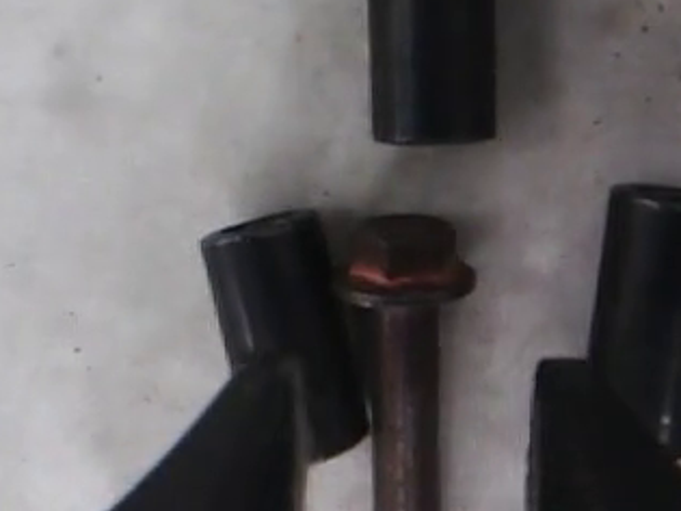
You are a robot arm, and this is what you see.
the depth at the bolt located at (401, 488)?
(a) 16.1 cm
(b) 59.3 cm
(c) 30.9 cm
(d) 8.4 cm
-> a
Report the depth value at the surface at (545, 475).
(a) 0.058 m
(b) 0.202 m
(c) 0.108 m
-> c
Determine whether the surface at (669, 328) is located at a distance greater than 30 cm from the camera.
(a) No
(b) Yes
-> a
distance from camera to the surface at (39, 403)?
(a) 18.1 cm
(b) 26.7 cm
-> a
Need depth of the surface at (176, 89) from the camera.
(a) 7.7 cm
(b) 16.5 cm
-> b
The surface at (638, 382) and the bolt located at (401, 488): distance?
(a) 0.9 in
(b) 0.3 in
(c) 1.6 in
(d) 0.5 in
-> c
